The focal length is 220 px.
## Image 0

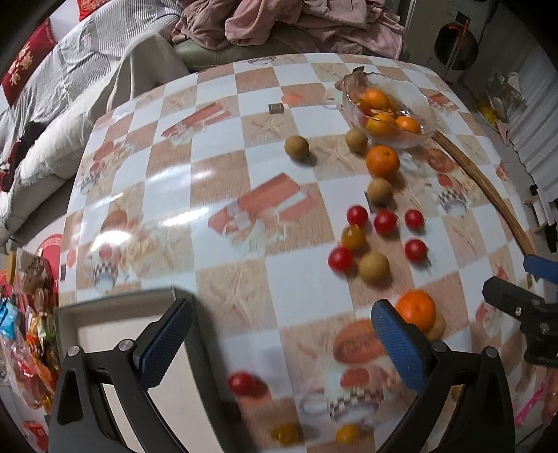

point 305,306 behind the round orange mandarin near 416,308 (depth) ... 0.035 m.
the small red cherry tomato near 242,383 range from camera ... 0.138 m.
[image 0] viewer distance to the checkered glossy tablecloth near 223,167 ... 0.223 m.
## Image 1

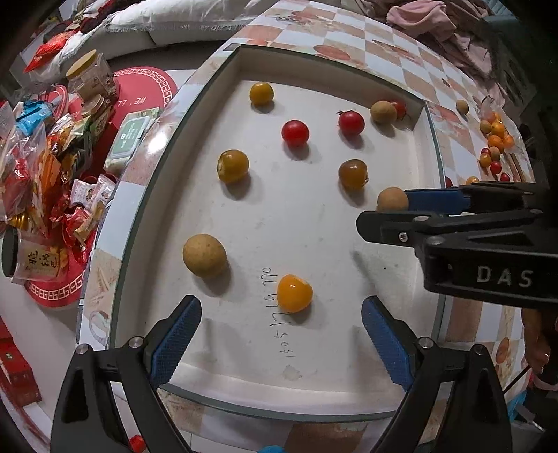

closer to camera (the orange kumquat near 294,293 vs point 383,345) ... Point 383,345.
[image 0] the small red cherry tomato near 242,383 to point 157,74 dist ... 0.973 m.
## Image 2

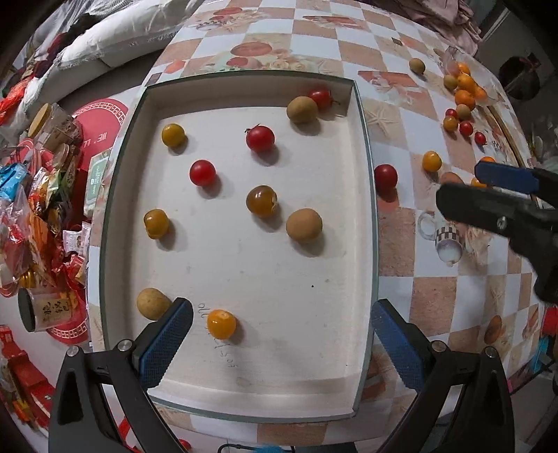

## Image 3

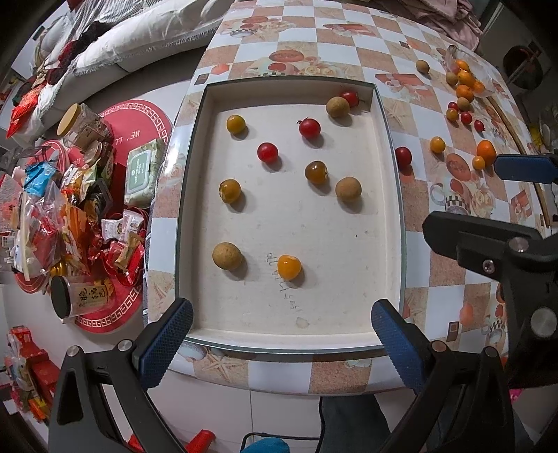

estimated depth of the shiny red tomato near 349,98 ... 0.210 m.
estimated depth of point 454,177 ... 0.211 m.
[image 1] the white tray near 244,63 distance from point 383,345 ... 0.266 m.
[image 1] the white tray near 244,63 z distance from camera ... 0.172 m.
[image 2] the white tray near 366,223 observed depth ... 0.149 m.
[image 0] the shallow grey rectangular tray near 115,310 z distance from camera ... 0.173 m.
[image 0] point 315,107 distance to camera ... 0.250 m.
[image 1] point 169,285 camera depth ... 0.131 m.
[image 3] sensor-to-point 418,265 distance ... 0.204 m.
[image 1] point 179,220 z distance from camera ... 0.141 m.
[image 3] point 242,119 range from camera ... 0.216 m.
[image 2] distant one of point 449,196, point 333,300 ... Point 333,300.
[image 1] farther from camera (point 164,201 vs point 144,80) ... Point 144,80.
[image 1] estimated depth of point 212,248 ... 0.118 m.
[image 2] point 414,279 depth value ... 0.169 m.
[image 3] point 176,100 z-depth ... 0.880 m.
